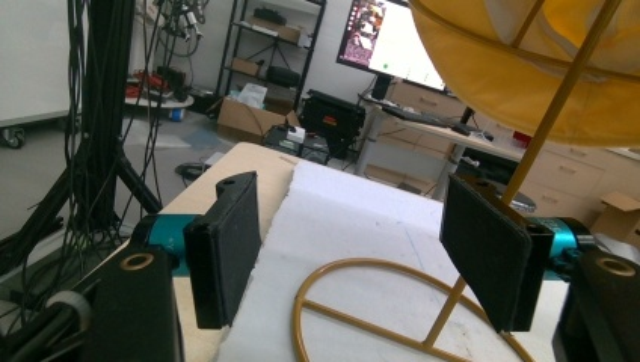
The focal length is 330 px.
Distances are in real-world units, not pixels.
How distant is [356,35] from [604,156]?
2525mm

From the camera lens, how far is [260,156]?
0.486 metres

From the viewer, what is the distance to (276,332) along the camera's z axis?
0.177m

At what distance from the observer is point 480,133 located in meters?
1.949

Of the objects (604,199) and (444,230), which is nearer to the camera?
(444,230)

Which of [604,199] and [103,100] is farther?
[604,199]

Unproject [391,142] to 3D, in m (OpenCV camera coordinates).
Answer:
(0.596, -0.323, 2.741)

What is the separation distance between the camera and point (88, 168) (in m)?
1.016

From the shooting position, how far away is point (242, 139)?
2694 mm

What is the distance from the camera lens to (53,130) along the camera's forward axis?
200.6cm

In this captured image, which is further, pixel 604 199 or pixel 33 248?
pixel 604 199

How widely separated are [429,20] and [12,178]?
1.930 metres

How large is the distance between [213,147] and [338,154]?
39.44 inches

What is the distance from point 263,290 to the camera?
204mm

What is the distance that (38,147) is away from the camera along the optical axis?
1773 mm

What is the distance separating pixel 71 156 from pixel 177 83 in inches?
88.84

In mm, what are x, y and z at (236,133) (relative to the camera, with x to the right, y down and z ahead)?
(-692, -393, 2700)
